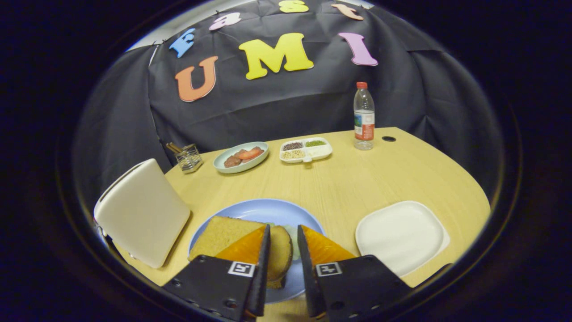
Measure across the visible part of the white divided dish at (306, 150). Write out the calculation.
Actual size ≈ 16.9 cm
Opposite edges: (279, 155), (331, 146)
Size in the image = sqrt((331 - 279)^2 + (155 - 146)^2) = 53 px
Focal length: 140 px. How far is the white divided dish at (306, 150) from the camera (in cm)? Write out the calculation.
Depth = focal length * actual size / size in the image = 140 * 16.9 / 53 = 44.6 cm
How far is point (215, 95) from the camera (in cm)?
64.0
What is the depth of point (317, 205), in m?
0.246
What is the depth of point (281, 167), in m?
0.409
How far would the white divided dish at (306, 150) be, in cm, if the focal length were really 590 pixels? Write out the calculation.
Depth = focal length * actual size / size in the image = 590 * 16.9 / 53 = 188.1 cm
